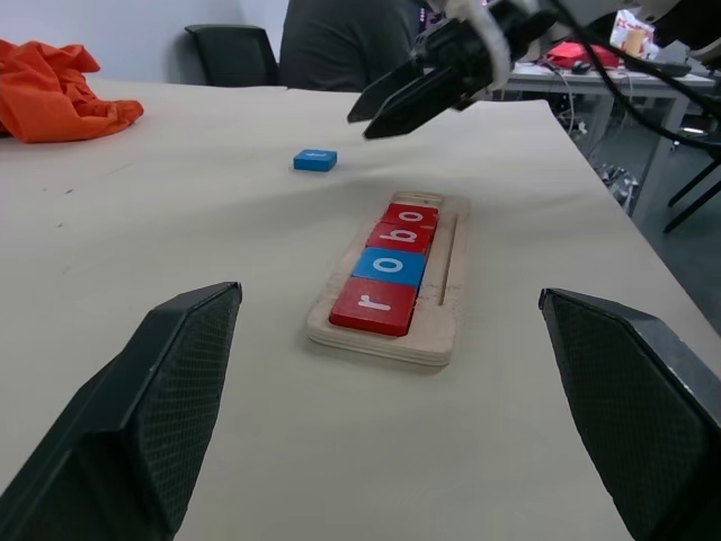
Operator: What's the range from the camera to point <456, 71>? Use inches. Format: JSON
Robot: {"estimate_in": 10.8}
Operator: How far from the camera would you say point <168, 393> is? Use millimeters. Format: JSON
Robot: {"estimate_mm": 64}
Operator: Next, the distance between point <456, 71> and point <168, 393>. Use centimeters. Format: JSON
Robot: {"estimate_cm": 26.9}
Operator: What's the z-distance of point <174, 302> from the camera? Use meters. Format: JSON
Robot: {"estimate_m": 0.080}
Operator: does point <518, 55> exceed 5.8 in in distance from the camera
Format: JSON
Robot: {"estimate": true}
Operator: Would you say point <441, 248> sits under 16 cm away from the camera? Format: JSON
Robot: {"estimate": false}
